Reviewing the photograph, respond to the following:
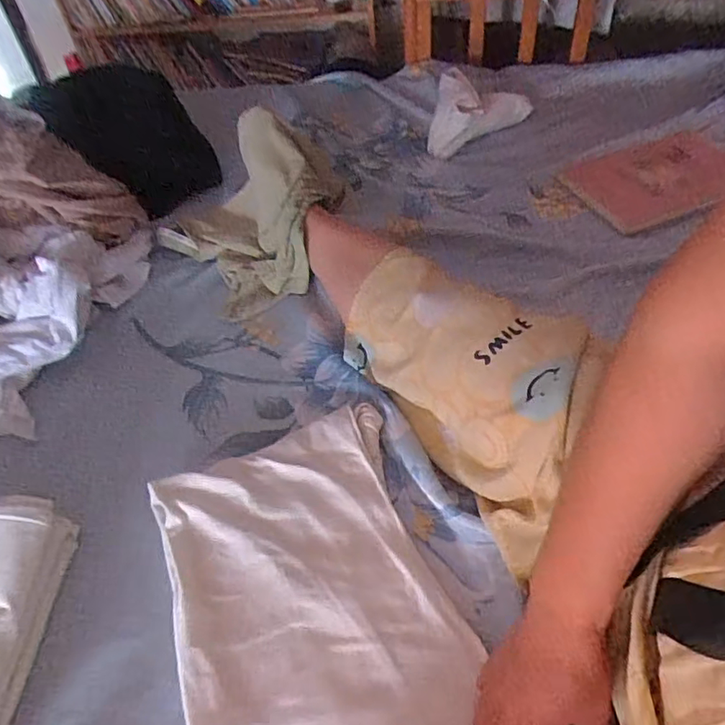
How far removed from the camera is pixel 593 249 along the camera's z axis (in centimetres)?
78.0

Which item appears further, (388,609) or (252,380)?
(252,380)

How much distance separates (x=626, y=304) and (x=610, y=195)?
0.25 m

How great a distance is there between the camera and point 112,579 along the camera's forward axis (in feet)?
1.78

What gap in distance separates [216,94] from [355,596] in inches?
37.40

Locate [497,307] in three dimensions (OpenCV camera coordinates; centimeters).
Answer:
(13.0, -5.3, 55.0)

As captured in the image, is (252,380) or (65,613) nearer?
(65,613)

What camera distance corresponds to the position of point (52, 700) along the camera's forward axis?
46.9 centimetres

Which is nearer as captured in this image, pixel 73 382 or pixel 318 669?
pixel 318 669

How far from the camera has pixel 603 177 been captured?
0.90 m

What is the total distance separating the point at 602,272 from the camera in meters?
0.74

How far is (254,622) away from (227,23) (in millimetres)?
1566

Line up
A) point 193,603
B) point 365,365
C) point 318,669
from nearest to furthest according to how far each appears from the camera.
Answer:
point 318,669
point 193,603
point 365,365

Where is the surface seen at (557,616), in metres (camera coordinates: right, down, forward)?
(0.127, 0.165, 0.371)

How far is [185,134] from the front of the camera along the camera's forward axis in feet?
3.52

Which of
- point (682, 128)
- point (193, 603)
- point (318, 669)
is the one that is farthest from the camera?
point (682, 128)

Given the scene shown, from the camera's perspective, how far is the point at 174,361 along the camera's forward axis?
710 mm

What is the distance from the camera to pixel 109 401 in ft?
2.18

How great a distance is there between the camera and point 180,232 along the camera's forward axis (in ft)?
2.83

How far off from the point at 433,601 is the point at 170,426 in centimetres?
34.6

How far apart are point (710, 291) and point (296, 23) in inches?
60.36

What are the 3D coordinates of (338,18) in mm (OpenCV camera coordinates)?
(-61, -877, 1455)

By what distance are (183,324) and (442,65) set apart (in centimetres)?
70.0
